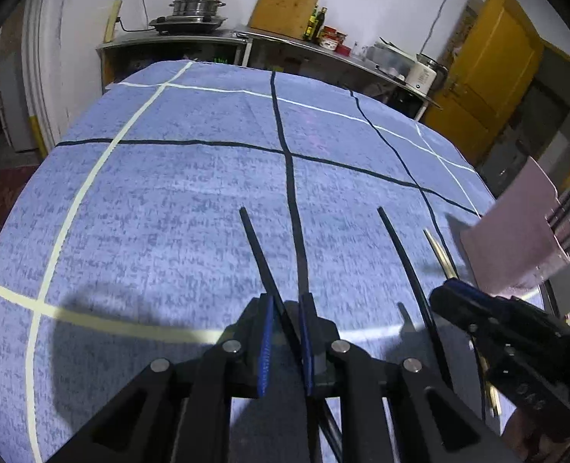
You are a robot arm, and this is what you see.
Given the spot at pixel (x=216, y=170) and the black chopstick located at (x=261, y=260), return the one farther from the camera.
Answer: the spot at pixel (x=216, y=170)
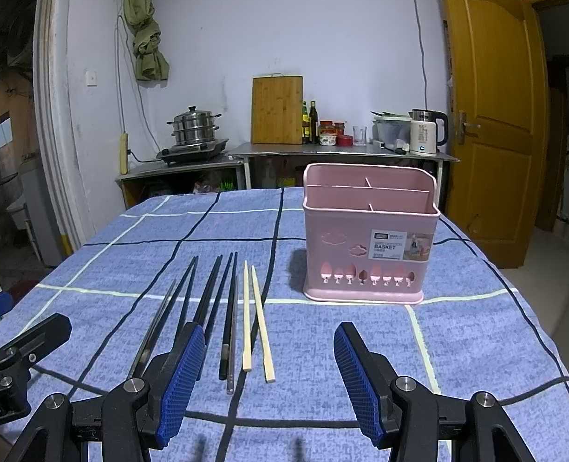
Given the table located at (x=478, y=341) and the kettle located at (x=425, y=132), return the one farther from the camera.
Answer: the kettle
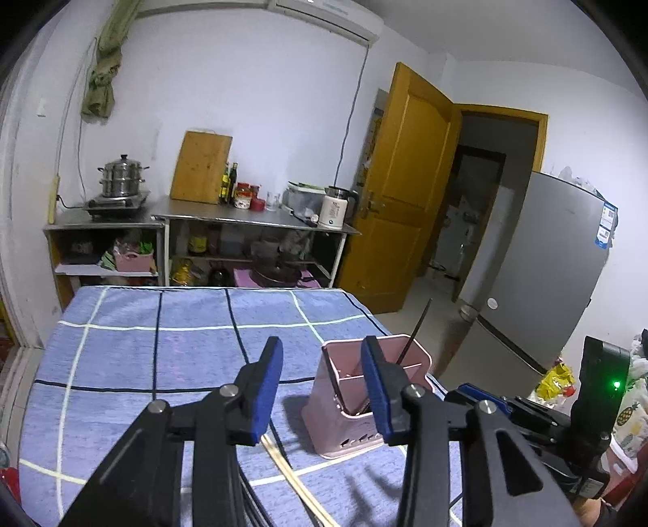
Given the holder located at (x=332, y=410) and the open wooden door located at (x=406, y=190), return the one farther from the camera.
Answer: the open wooden door
